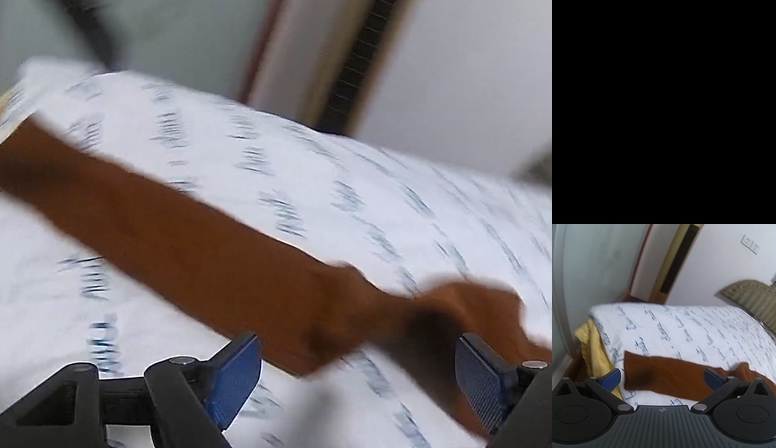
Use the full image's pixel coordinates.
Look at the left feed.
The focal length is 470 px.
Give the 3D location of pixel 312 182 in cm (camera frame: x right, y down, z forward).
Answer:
(2.9, -3.2, 36.7)

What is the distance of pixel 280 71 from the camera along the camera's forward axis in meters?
1.170

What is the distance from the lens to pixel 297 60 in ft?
3.739

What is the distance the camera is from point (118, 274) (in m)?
0.231

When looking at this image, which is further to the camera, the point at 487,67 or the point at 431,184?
the point at 487,67

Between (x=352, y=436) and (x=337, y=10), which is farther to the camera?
(x=337, y=10)

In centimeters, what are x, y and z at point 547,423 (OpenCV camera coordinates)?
(4.4, 3.4, 6.3)

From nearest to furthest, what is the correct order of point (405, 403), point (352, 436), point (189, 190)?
point (352, 436), point (405, 403), point (189, 190)

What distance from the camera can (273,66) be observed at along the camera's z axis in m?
1.176

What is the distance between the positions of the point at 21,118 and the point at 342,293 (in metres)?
0.237

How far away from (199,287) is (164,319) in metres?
0.027

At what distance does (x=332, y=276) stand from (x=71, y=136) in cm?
19.3

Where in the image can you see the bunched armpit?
(460,308)

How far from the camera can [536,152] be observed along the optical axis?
958 millimetres

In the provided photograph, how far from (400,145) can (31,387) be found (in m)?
1.051

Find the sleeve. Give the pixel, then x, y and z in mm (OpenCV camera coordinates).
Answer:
[190,245], at (-48, 12, 259)

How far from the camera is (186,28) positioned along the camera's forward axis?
0.867 m

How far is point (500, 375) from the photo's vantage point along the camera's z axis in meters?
0.092

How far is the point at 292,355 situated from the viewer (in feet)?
0.751
